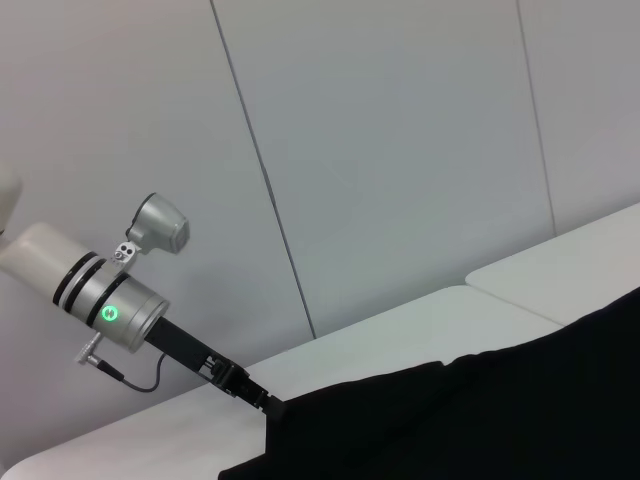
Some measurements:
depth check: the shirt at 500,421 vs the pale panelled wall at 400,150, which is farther The pale panelled wall.
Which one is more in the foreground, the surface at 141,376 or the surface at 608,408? The surface at 608,408.
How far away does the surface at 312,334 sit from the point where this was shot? 0.826m.
